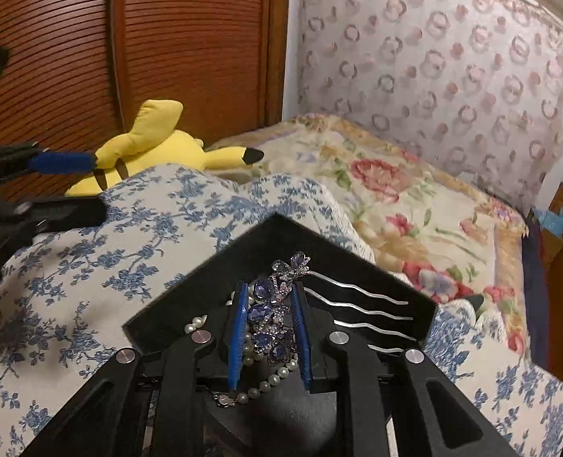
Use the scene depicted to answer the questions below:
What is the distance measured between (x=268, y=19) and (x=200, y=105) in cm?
55.8

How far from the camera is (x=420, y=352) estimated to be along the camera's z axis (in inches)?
2.58

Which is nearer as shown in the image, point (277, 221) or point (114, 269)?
point (277, 221)

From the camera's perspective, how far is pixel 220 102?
36.92 inches

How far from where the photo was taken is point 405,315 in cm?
13.6

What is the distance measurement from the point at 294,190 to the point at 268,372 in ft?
1.824

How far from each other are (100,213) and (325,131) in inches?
45.31

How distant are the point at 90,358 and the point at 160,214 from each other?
171 mm

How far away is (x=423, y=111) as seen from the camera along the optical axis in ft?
4.760

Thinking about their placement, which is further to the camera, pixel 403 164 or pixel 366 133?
pixel 366 133

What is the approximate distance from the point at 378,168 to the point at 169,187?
902 millimetres

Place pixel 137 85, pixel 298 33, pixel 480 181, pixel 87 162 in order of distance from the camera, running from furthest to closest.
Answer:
1. pixel 298 33
2. pixel 480 181
3. pixel 137 85
4. pixel 87 162

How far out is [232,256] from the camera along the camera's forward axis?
6.07 inches

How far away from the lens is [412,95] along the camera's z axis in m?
1.438

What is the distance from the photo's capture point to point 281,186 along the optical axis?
0.661 m

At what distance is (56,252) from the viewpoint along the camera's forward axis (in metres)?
0.196

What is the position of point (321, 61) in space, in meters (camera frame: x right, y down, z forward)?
(0.343, -1.360, 1.684)

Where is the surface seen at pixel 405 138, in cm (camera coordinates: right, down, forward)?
(95.8, -68.8, 165.3)

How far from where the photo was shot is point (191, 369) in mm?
61

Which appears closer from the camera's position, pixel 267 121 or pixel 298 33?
pixel 267 121

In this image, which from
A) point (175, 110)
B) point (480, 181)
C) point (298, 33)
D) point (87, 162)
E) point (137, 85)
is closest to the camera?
point (87, 162)

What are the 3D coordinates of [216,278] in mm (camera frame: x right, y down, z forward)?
(-41, 32, 151)

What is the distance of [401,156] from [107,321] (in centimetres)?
124.7
